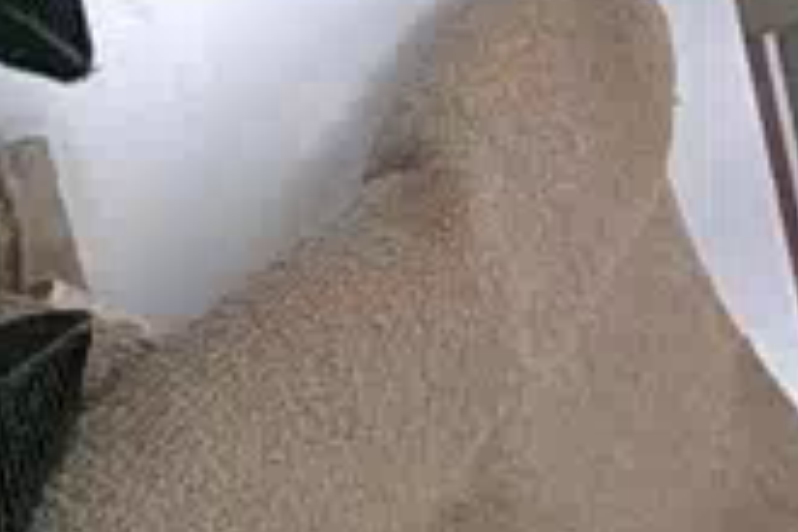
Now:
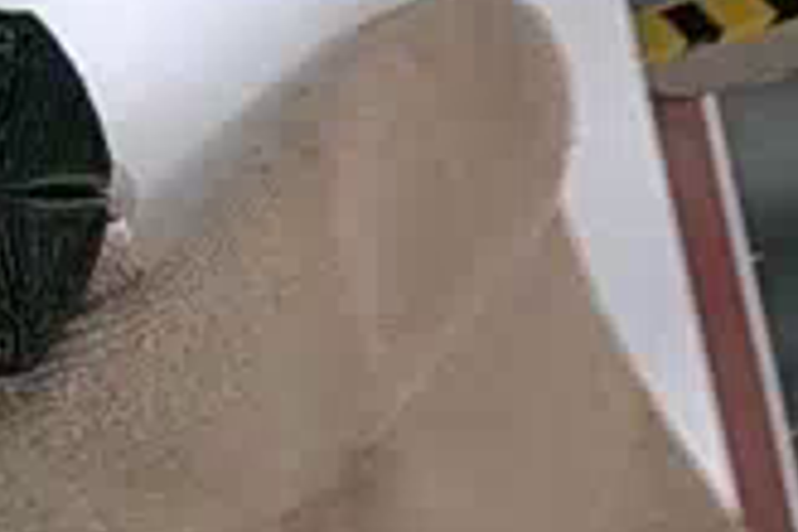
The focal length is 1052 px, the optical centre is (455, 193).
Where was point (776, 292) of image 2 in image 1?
out of view
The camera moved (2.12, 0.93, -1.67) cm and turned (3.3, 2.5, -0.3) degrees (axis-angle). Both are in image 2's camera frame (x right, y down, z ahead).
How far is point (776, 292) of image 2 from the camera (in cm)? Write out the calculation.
Same point in image 1: out of view, so can't triangulate
Depth by eye ≈ 329.0 cm
